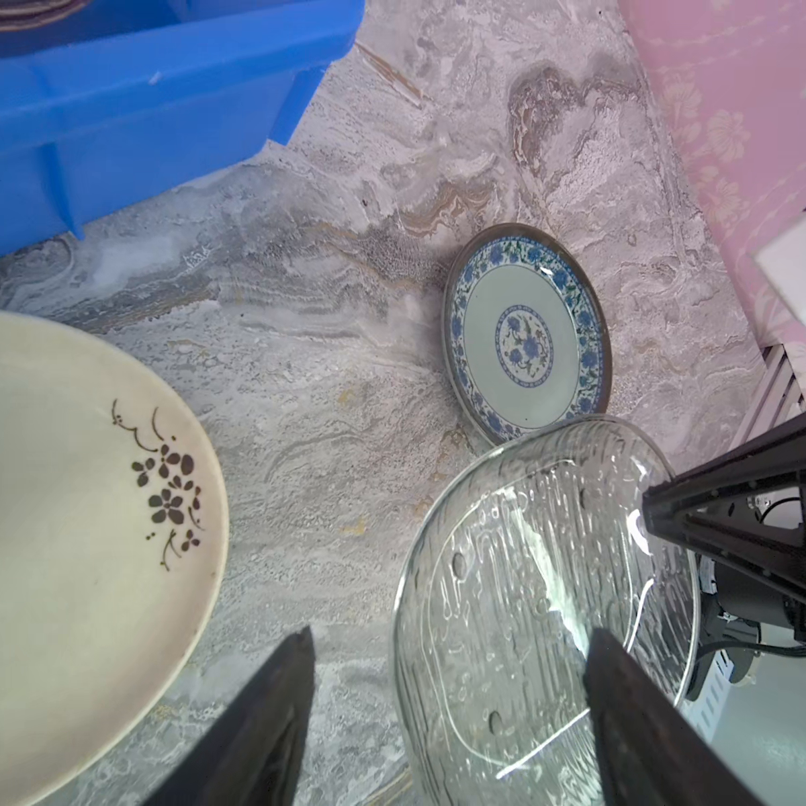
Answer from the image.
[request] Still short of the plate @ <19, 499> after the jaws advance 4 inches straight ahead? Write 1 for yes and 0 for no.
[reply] 0
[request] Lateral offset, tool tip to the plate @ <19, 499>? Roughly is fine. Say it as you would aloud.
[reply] left by six inches
